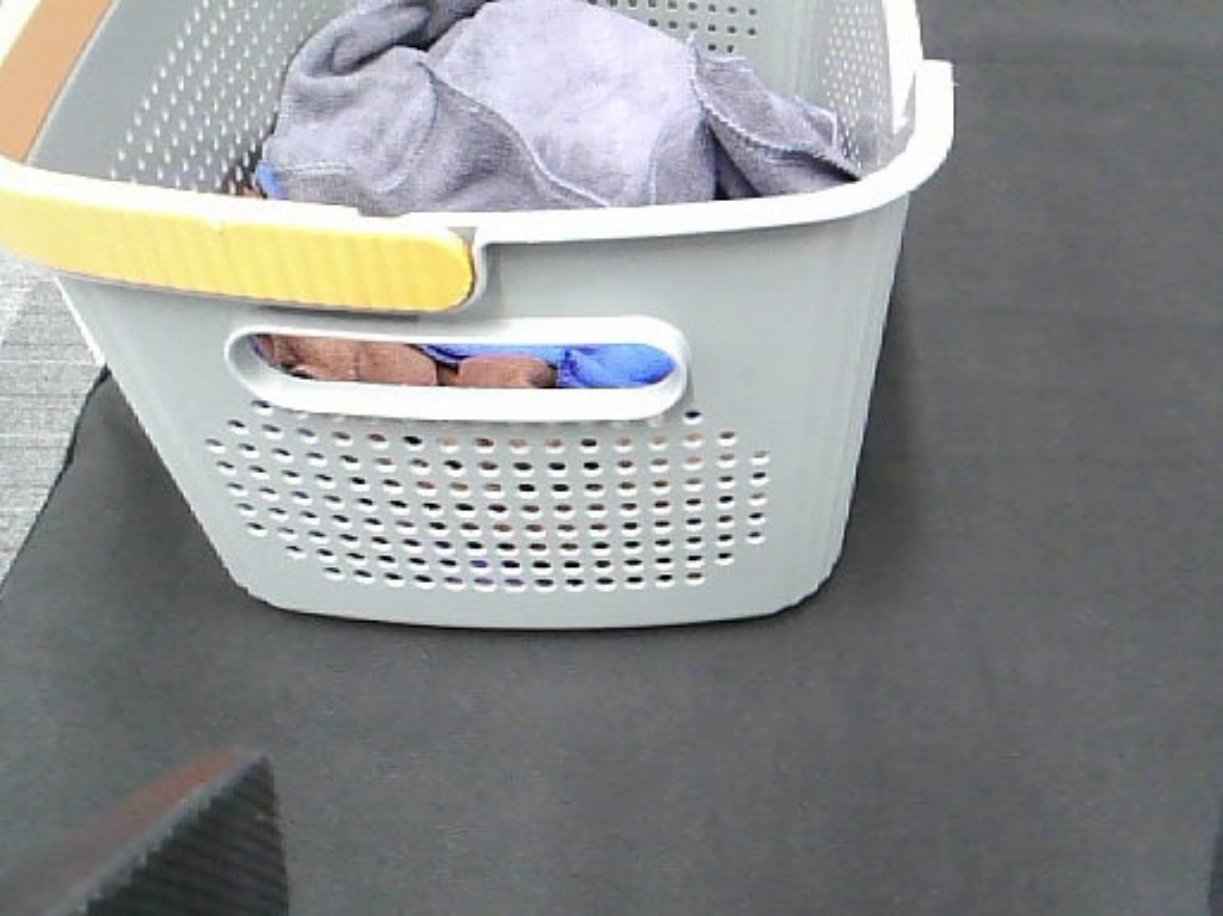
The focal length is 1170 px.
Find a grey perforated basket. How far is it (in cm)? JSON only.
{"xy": [518, 478], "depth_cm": 35.3}
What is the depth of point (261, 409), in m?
0.334
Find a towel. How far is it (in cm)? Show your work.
Location: (542, 108)
Endpoints: (277, 108), (823, 108)
Span in pixels = 823 - 277 = 546 px
Physical span: about 23.8 cm
Distance = focal length * physical span / span in pixels = 1170 * 23.8 / 546 = 51.0 cm
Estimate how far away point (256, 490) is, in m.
0.367
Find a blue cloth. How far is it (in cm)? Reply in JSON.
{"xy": [616, 368], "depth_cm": 42.6}
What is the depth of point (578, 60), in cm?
51.6
